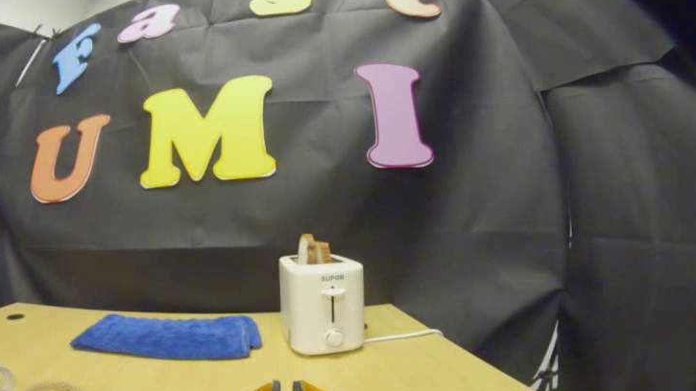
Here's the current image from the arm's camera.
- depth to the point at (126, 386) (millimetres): 276
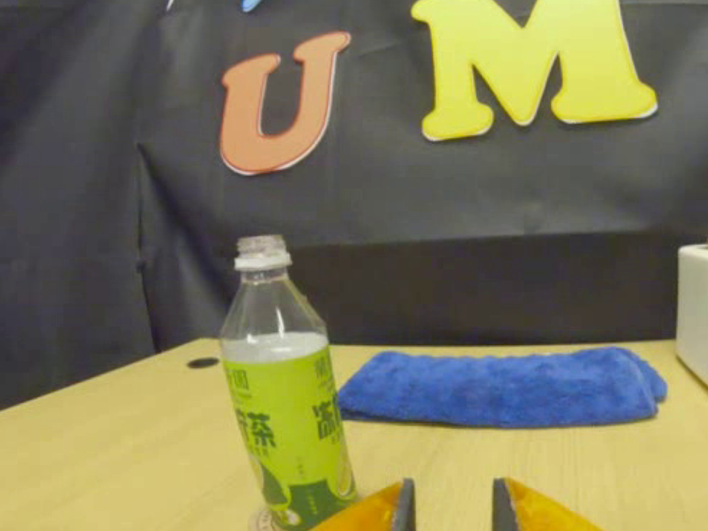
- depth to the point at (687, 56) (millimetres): 498
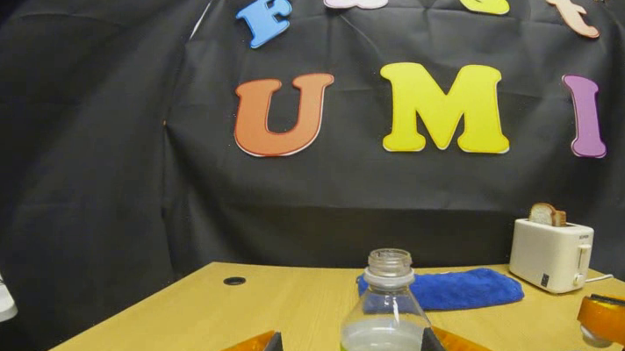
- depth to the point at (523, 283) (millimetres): 428
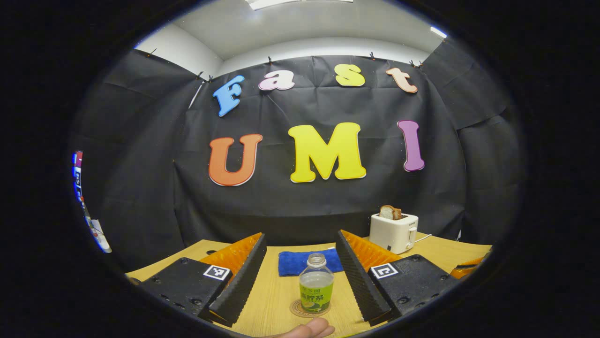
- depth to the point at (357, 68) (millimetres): 673
